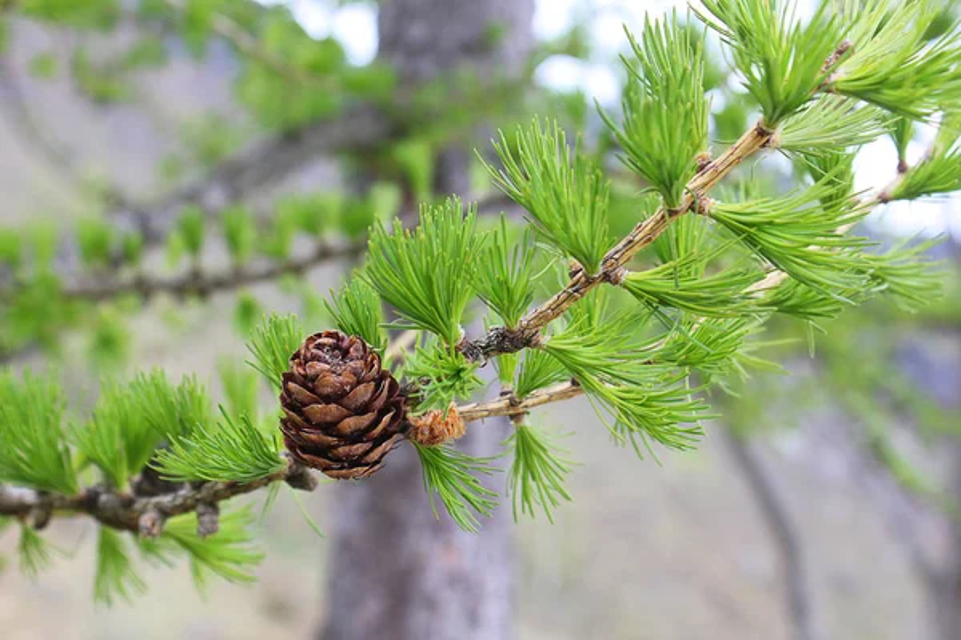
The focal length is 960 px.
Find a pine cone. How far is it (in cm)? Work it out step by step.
Position in the image: (340, 407)
Opposite edges: (324, 332), (354, 477)
Size in pixels = sqrt((354 - 324)**2 + (477 - 332)**2) = 148 px
True size ~ 3.0 cm
Distance from the camera = focal length * true size / size in pixels = 960 * 3.0 / 148 = 19.5 cm
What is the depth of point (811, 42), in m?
0.169
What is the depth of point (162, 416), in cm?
24.7
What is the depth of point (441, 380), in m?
0.198
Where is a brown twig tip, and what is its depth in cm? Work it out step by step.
Position in the image: (436, 426)
Opposite edges: (407, 432), (463, 421)
Size in pixels = sqrt((463 - 407)**2 + (432 - 421)**2) = 57 px
True size ~ 1.2 cm
Distance from the camera = focal length * true size / size in pixels = 960 * 1.2 / 57 = 20.2 cm
